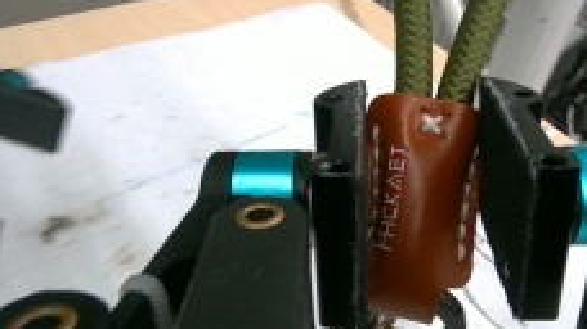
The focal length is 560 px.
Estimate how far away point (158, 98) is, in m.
0.383
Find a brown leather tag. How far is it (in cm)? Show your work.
Position in the image: (420, 127)
Edge pixels: (422, 98), (422, 320)
Size in the image = 320 − 98 = 222 px
Real size ≈ 4.2 cm
Distance = focal length × real size / size in the image = 560 × 4.2 / 222 = 10.6 cm
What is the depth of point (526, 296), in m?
0.090
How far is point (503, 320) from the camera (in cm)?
28.2
